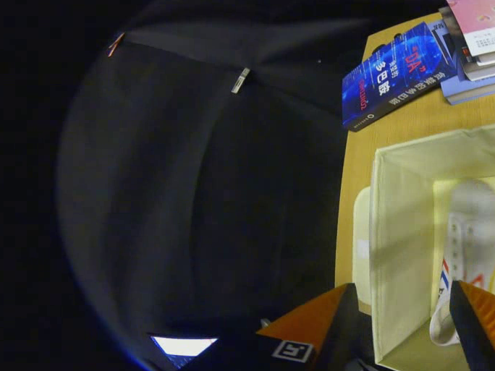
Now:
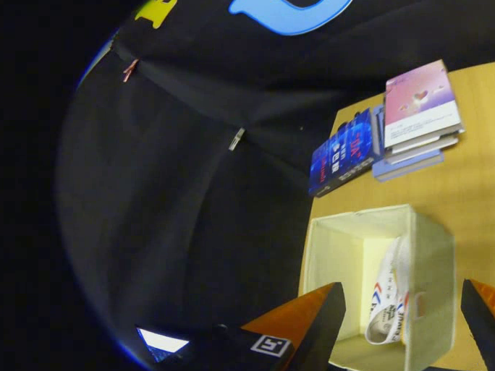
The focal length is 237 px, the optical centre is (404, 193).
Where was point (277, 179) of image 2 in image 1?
[293, 122]
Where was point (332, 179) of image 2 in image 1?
[379, 104]
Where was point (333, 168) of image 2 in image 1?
[381, 89]
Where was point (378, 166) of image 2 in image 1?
[451, 84]
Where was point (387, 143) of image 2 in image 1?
[473, 52]
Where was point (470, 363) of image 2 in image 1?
out of view
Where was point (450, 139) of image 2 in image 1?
out of view
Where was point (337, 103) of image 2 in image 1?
[368, 28]
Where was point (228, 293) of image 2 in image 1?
[242, 265]
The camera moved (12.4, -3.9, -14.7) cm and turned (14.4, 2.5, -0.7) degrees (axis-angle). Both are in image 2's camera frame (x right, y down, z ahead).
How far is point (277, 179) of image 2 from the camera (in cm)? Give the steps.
Same point in image 1: (293, 122)
Lens distortion: too large to triangulate
Depth by eye ~ 97.0 cm
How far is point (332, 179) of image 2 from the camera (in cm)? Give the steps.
Same point in image 1: (379, 104)
Lens distortion: too large to triangulate
Depth by eye ~ 59.3 cm
